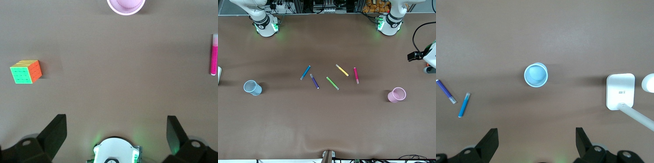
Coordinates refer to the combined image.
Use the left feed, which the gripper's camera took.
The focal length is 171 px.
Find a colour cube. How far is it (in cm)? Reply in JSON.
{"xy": [26, 71], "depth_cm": 52.9}
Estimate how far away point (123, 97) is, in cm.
60.5
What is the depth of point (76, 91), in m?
0.612
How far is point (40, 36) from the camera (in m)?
0.541
